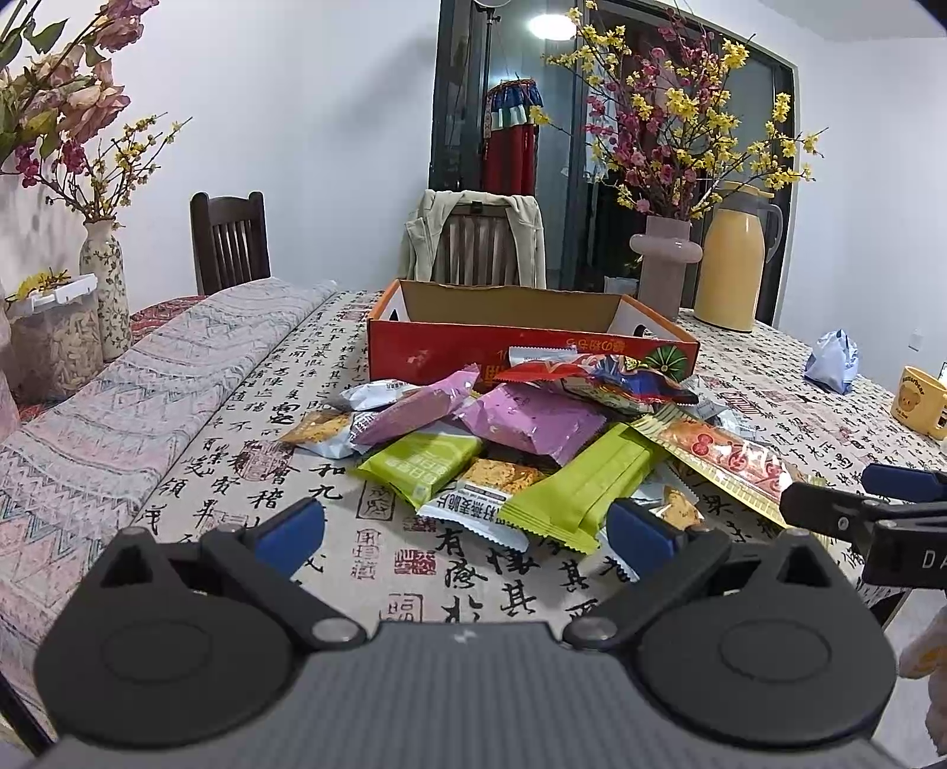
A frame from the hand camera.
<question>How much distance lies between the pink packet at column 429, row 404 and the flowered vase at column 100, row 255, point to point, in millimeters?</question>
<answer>509 millimeters</answer>
